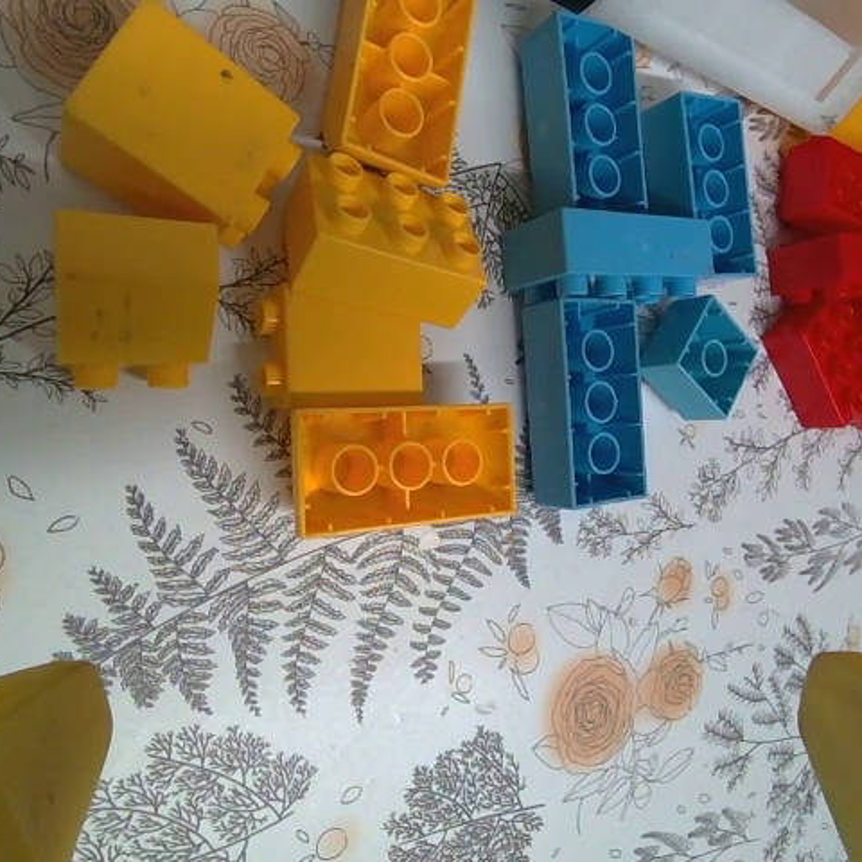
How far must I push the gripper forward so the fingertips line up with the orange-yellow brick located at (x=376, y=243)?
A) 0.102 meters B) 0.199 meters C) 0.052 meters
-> A
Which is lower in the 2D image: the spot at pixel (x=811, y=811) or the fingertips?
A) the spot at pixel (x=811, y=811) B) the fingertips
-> A
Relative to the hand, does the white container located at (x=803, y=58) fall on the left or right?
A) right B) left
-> A
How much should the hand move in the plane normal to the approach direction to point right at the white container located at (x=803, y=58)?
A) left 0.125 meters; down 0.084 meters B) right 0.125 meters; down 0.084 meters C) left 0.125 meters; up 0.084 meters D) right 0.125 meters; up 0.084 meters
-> D
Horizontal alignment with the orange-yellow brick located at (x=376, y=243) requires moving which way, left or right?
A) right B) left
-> B
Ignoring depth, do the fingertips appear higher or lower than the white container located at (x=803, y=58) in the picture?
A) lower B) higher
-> A
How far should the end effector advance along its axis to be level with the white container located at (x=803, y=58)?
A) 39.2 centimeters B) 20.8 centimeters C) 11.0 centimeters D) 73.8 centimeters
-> B
